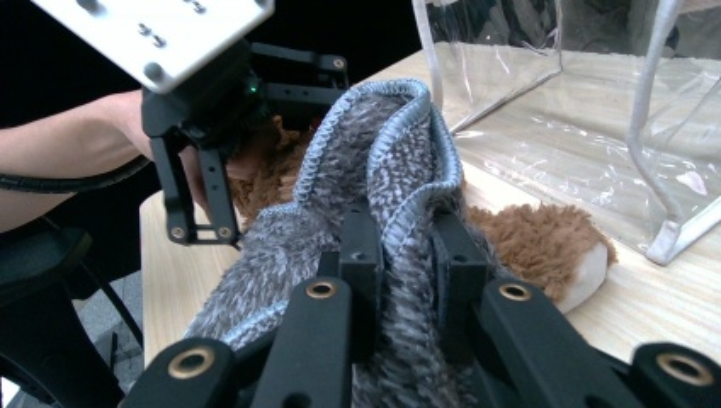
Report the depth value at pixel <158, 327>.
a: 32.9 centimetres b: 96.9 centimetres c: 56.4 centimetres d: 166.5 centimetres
a
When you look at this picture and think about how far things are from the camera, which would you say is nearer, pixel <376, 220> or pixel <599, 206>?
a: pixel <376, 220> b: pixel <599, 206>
a
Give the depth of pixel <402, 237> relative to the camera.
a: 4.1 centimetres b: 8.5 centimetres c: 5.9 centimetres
b
